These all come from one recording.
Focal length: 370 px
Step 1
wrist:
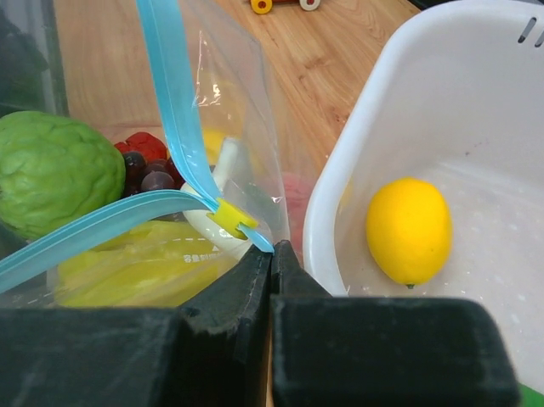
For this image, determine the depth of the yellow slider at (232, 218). Approx. 0.124m
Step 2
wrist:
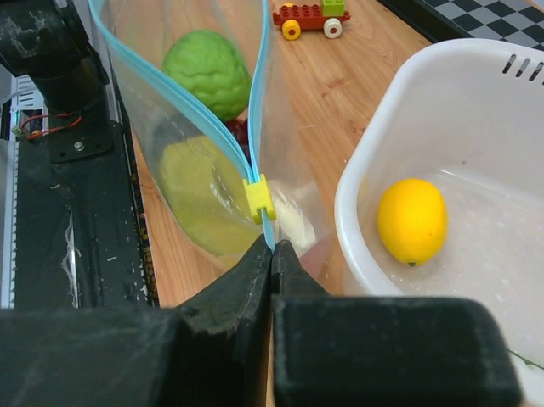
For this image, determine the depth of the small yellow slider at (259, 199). Approx. 0.134m
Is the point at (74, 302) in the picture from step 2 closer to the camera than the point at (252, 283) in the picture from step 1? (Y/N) N
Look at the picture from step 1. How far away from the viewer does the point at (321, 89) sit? Approx. 0.412m
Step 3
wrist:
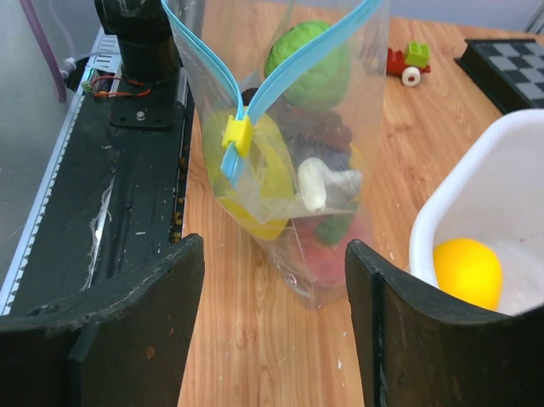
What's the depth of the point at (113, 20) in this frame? Approx. 0.370m
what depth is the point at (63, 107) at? Approx. 0.434m
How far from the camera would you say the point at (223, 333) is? Approx. 0.307m
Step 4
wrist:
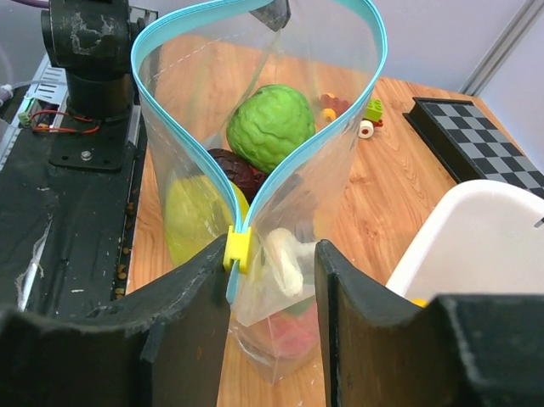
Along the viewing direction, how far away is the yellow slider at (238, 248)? Approx. 0.127m
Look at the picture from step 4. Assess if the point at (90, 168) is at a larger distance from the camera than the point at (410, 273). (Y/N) Y
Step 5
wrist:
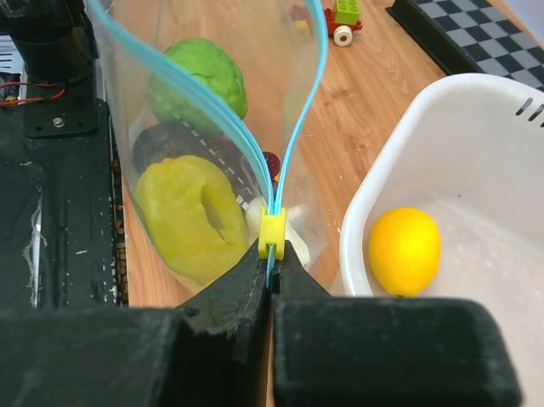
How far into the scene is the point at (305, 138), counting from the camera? Approx. 0.442m
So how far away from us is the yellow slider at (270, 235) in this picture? Approx. 0.112m
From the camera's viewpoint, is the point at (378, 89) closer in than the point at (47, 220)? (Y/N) N
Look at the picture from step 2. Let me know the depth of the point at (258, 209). Approx. 0.135m
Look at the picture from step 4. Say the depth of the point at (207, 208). Approx. 0.157m
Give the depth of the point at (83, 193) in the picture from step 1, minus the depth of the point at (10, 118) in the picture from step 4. -0.223m
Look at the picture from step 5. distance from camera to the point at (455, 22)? Approx. 0.552m
